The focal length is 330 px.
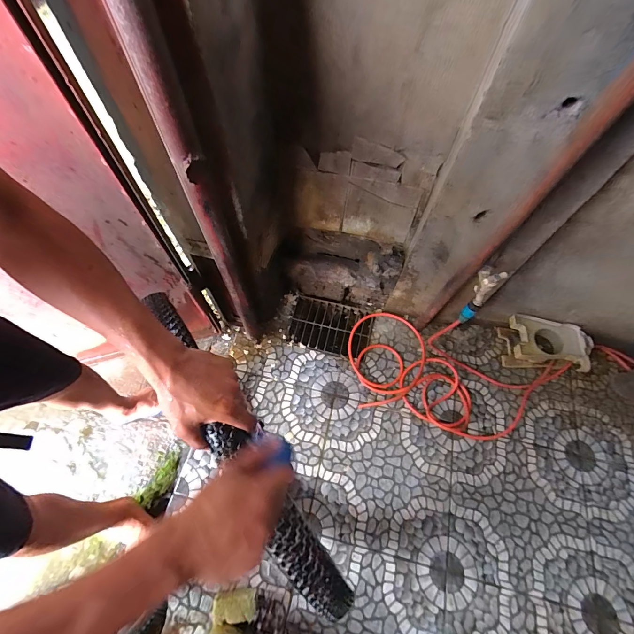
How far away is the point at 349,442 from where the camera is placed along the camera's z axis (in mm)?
1029

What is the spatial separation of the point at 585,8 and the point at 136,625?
118.9cm

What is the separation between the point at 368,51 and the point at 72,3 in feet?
1.489

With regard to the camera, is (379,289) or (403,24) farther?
(379,289)

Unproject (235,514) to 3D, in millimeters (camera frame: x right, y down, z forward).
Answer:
(-77, 187, 308)

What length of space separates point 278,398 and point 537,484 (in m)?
0.832

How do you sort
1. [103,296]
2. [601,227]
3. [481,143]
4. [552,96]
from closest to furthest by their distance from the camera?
[103,296], [552,96], [481,143], [601,227]

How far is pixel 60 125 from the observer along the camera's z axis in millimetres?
477

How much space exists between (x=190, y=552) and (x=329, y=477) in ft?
2.502

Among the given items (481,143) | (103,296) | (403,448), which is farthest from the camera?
(403,448)

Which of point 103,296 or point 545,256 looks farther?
point 545,256

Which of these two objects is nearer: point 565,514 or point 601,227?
point 601,227

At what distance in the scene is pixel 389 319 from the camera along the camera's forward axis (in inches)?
47.80

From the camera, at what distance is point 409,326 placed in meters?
1.206

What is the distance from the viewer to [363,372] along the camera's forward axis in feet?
3.712

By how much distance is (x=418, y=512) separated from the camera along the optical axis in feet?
3.104

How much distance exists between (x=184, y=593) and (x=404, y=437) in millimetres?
731

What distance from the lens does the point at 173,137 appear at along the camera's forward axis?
19.36 inches

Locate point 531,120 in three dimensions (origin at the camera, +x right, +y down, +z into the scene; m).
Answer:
(0.370, -0.338, 0.561)

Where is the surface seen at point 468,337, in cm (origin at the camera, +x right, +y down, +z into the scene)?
(55.8, 7.7, 119.7)

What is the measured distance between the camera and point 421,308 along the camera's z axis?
1.138 m

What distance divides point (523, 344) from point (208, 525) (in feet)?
3.639

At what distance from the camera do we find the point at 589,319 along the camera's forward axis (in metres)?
1.061
